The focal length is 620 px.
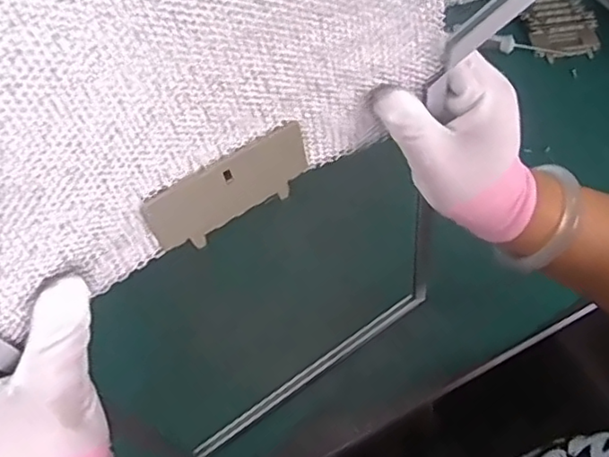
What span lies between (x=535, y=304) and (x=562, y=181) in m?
0.197

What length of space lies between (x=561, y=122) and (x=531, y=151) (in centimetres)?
5.8

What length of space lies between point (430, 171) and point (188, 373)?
0.356 meters

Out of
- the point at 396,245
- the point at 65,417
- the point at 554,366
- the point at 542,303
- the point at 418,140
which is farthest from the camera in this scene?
the point at 554,366

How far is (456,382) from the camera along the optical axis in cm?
57.8

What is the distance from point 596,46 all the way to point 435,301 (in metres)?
0.403

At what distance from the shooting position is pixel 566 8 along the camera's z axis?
0.725 m

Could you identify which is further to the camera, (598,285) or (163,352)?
(163,352)

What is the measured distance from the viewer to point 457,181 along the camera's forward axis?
0.335 m

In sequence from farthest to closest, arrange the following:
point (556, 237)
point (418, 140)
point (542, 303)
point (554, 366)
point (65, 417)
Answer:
point (554, 366) → point (542, 303) → point (556, 237) → point (418, 140) → point (65, 417)

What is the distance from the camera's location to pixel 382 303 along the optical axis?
0.610 meters

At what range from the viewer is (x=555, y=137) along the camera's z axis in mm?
671

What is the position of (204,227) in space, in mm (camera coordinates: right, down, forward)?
(-51, -1, 336)

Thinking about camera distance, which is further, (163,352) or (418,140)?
(163,352)

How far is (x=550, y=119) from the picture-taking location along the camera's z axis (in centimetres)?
67.7

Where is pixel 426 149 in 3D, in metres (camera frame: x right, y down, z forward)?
(0.066, -0.043, 0.326)

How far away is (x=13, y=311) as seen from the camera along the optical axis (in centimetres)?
28.9

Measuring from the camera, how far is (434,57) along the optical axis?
309mm

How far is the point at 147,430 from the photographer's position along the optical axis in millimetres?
569

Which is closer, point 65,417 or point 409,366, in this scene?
point 65,417

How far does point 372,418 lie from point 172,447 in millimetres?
174

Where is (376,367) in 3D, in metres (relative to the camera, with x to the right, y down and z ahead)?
(0.070, 0.131, 0.595)

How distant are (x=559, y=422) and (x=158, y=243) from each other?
23.20 inches
